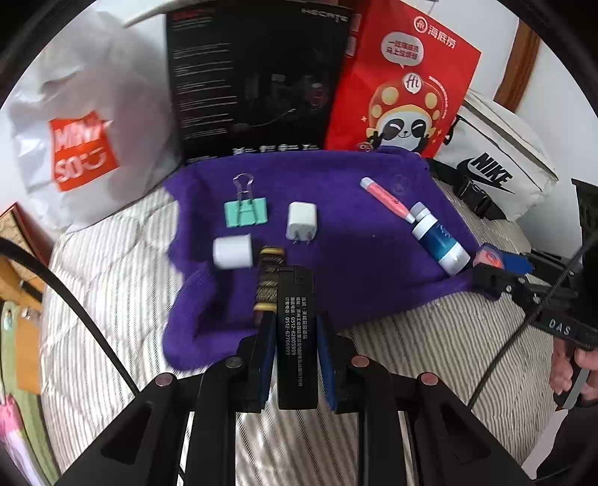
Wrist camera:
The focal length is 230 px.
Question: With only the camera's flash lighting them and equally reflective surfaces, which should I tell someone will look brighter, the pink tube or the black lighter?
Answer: the black lighter

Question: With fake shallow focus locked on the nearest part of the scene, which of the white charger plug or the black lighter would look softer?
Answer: the white charger plug

